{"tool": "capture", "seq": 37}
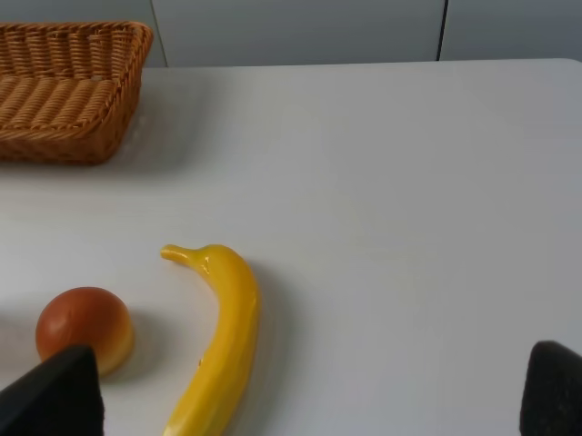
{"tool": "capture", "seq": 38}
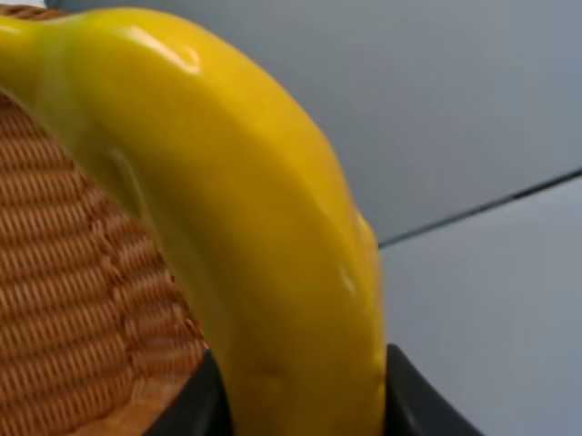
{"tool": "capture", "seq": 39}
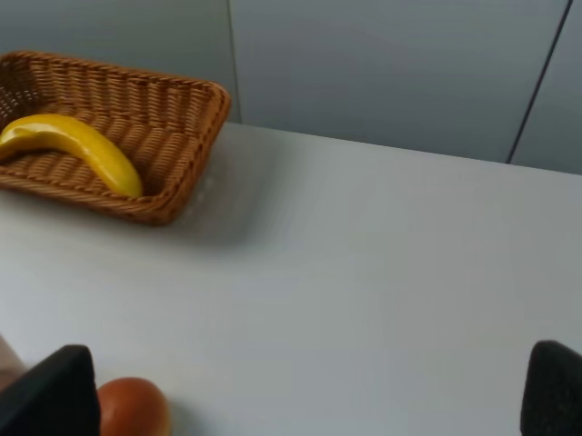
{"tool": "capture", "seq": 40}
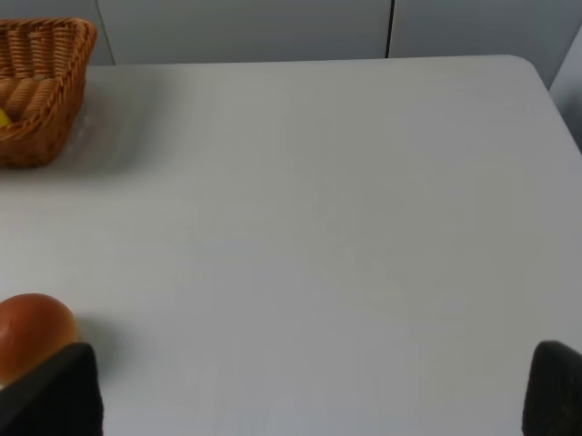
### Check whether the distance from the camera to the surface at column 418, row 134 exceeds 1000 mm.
No

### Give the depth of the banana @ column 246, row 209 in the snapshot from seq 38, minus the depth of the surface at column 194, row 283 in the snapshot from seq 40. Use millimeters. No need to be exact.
-375 mm

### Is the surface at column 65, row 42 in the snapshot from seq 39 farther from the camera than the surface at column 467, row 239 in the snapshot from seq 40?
Yes

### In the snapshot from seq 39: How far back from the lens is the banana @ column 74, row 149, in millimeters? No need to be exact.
592 mm

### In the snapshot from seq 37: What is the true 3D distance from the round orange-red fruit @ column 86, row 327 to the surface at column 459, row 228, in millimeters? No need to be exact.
313 mm

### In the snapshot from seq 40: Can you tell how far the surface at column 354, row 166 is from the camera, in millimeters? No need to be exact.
545 mm

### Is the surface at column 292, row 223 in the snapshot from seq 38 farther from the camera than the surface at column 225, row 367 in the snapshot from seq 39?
No

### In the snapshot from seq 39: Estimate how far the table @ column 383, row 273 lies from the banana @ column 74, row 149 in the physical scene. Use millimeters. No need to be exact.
348 mm

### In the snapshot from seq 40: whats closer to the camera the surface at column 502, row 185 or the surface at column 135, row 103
The surface at column 502, row 185

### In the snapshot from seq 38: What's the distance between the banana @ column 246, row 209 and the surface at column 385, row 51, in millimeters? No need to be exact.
668 mm

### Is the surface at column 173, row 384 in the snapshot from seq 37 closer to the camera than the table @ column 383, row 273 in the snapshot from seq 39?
Yes

